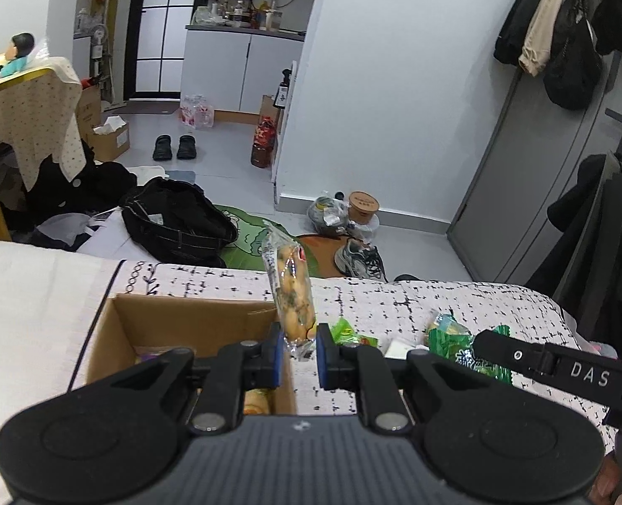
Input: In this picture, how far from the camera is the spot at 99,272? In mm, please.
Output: approximately 348mm
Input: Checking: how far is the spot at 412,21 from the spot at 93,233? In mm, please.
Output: approximately 1385mm
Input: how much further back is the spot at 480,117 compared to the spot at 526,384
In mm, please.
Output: approximately 844mm
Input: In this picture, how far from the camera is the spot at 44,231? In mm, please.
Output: approximately 834mm
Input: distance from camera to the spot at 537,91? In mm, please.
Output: approximately 925mm
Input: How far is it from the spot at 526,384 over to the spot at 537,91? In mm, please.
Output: approximately 1239mm
